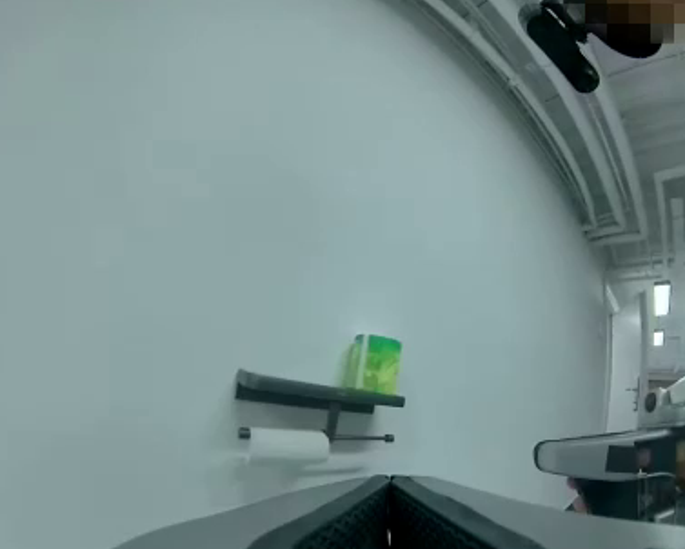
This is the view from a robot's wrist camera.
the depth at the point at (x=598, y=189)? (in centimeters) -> 159.3 centimetres.
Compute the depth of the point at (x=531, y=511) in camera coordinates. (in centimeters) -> 4.7 centimetres.
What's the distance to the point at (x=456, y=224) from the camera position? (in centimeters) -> 82.7 centimetres.
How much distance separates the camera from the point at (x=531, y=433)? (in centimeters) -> 87.3 centimetres.
